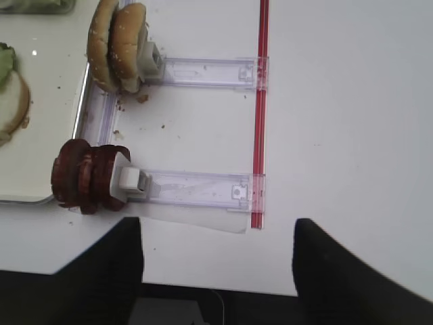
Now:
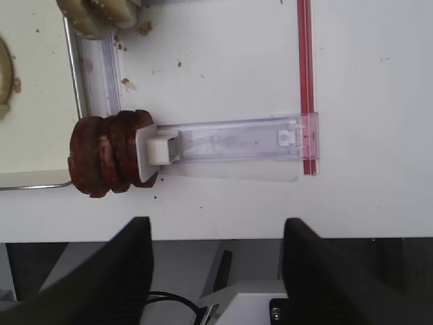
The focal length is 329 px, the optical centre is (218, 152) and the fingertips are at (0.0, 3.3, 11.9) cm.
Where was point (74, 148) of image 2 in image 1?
[63, 152]
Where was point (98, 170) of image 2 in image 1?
[75, 180]
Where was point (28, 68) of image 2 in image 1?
[40, 113]
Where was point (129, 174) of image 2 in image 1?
[100, 188]
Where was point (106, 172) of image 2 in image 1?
[81, 183]
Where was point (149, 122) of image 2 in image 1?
[127, 157]
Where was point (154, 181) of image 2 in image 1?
[120, 208]
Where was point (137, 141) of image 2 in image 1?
[115, 163]
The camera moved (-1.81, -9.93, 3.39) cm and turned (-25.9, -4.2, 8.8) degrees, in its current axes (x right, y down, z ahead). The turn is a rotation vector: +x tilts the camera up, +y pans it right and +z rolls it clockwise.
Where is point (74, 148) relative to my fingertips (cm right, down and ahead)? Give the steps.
Match in image 1: (63, 152)
Lens distortion: small
Corrected for the turn = (63, 152) rotated by (25.9, 4.2, -8.8) degrees = (69, 21)
Disparity in y = 21 - 148 = -127 px
Pixels from centre = 21 - 152 = -131 px
Depth = (focal length × move down - pixels from centre × move ahead) / disparity = (329 × (-9.93) - (-131) × 3.39) / (-127) = (-3266.97 - (-444.09)) / (-127) = -2822.88 / (-127) = 22.2 cm
Right of the camera = (x - centre x) × depth / focal length = (74 - 218) × 22.2 / 329 = -9.7 cm
Down from the camera = (y - centre y) × depth / focal length = (148 - 152) × 22.2 / 329 = -0.3 cm
From the fingertips = (right, down, depth) - fingertips = (-9.7, -0.3, 22.2) - (0.0, 3.3, 11.9) = (-9.7, -3.6, 10.3) cm
Between the fingers? no
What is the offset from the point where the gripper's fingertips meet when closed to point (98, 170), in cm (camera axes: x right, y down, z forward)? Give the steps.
Match in image 1: (75, 180)
Lens distortion: small
Corrected for the turn = (75, 180) rotated by (25.9, 4.2, -8.8) degrees = (91, 49)
Disparity in y = 49 - 170 = -121 px
Pixels from centre = 49 - 152 = -103 px
Depth = (focal length × move down - pixels from centre × move ahead) / disparity = (329 × (-9.93) - (-103) × 3.39) / (-121) = (-3266.97 - (-349.17)) / (-121) = -2917.8 / (-121) = 24.1 cm
Right of the camera = (x - centre x) × depth / focal length = (98 - 218) × 24.1 / 329 = -8.8 cm
Down from the camera = (y - centre y) × depth / focal length = (170 - 152) × 24.1 / 329 = 1.3 cm
From the fingertips = (right, down, depth) - fingertips = (-8.8, 1.3, 24.1) - (0.0, 3.3, 11.9) = (-8.8, -2.0, 12.2) cm
Between the fingers? no
